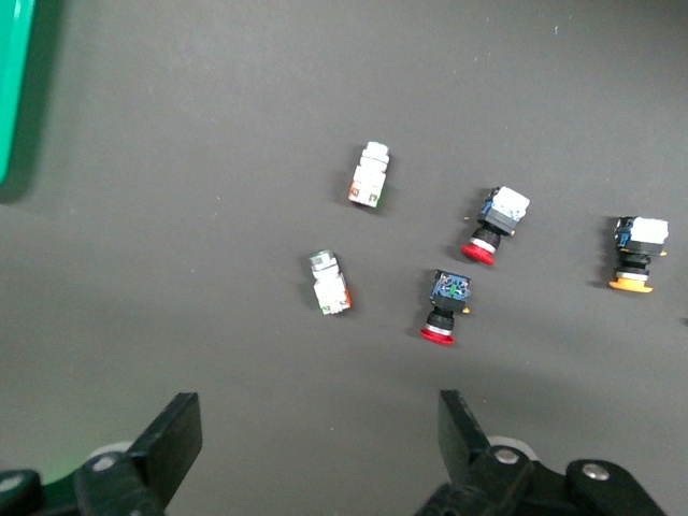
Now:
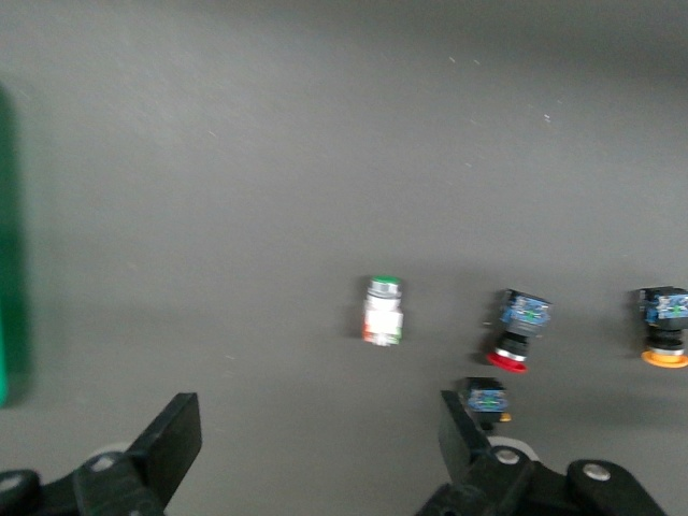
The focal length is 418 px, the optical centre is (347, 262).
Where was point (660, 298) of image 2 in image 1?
[634, 221]
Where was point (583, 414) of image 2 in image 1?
[542, 335]
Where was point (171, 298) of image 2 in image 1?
[177, 127]
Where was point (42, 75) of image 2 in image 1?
out of view
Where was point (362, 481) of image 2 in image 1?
[316, 356]
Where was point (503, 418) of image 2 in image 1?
[464, 309]
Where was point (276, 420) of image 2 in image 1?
[247, 272]
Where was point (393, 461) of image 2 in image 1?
[350, 342]
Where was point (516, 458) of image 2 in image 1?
on the gripper
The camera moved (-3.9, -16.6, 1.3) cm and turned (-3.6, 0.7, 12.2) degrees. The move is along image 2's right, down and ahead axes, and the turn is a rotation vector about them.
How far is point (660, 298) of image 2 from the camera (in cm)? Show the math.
Match in image 1: (634, 221)
Lens distortion: small
Corrected for the turn = (634, 221) rotated by (3.6, -0.7, -12.2) degrees = (612, 135)
Shift in y = 135 - 298 = -163 px
Pixels from centre = 135 - 262 = -127 px
Depth = (focal length × move down - pixels from centre × move ahead) / shift = (418 × (-16.6) - (-127) × 1.3) / (-163) = (-6938.8 - (-165.1)) / (-163) = -6773.7 / (-163) = 41.6 cm
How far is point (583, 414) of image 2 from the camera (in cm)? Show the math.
Match in image 1: (542, 335)
Lens distortion: small
Corrected for the turn = (542, 335) rotated by (3.6, -0.7, -12.2) degrees = (543, 266)
Shift in y = 266 - 414 = -148 px
Pixels from centre = 266 - 262 = 4 px
Depth = (focal length × move down - pixels from centre × move ahead) / shift = (418 × (-16.6) - 4 × 1.3) / (-148) = (-6938.8 - 5.2) / (-148) = -6944 / (-148) = 46.9 cm
